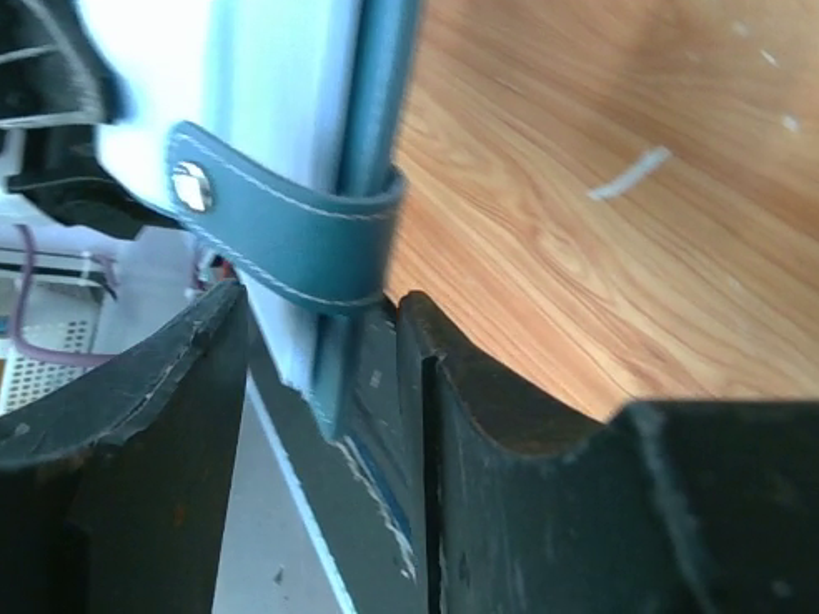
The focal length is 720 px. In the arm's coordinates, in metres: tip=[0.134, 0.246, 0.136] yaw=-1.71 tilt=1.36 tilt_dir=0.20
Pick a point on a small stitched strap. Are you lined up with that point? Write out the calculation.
Small stitched strap: pixel (310, 238)
Spot straight below the gripper: (693, 335)
Offset right in the picture: about 0.016 m (as if seen from straight overhead; perspective puts the point's pixel left of the landing spot)
Offset up in the picture: about 0.007 m
Picture right, in the arm's axes = (cos(yaw), sin(yaw)) = (cos(-1.71), sin(-1.71)) = (-0.139, -0.990)
Picture up, in the arm's axes = (-sin(yaw), cos(yaw)) = (0.990, -0.139)
Move = offset right * picture right + offset up * picture up = 0.016 * (-0.139, -0.990) + 0.007 * (0.990, -0.139) = (0.005, -0.017) m
Goal = tip + move = (0.134, 0.246) + (0.005, -0.017) = (0.139, 0.229) m
Distance to move = sqrt(0.005^2 + (-0.017)^2) = 0.018 m
Lined up (within 0.02 m)? 0.018 < 0.02, so yes
